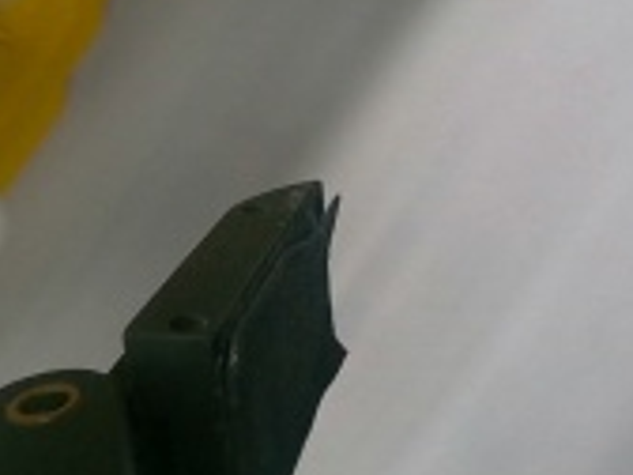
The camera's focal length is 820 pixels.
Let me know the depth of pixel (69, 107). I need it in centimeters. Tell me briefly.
Roughly 26.3 cm from the viewpoint.
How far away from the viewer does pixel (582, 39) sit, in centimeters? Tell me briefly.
That's 22.2 cm.
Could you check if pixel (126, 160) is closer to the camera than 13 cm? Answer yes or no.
No
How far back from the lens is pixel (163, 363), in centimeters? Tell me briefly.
I'd estimate 7.7 cm.
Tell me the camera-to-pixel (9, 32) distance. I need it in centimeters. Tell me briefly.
I'd estimate 23.7 cm.
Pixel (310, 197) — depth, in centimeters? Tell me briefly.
Its depth is about 11.1 cm.
